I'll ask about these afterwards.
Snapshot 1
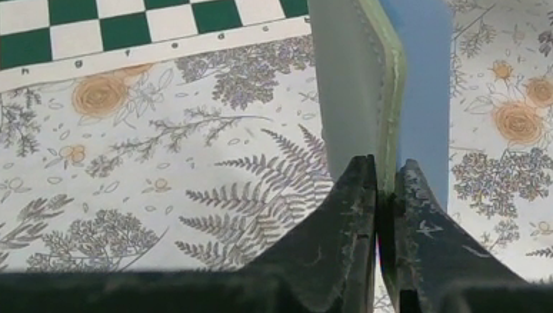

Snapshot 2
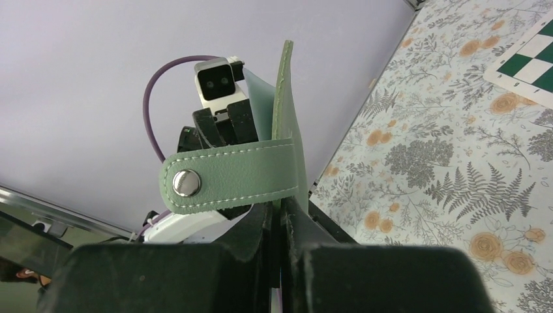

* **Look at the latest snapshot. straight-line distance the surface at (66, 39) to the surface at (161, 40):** 20.3 cm
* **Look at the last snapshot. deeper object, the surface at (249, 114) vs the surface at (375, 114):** the surface at (375, 114)
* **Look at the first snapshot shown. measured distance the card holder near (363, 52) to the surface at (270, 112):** 35.7 cm
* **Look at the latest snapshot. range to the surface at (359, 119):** 79.0 cm
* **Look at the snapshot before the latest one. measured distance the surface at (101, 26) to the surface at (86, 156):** 12.2 cm
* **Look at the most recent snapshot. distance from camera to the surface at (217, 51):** 73.7 cm
